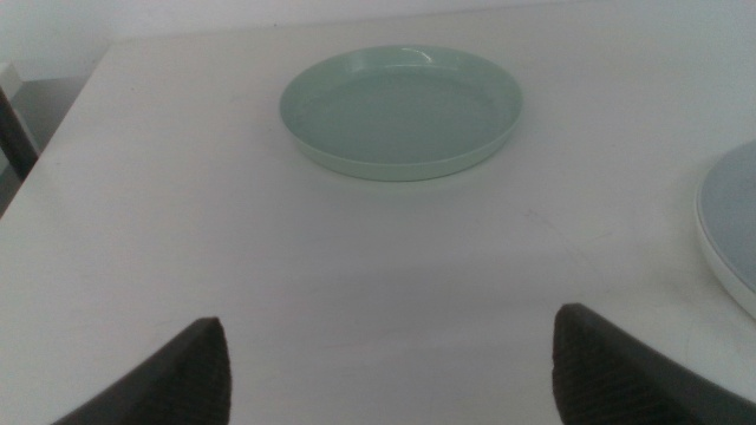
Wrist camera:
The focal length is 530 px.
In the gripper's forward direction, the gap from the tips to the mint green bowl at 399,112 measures 333 millimeters.
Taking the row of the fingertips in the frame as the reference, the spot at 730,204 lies above it.
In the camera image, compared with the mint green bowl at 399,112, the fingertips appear lower.
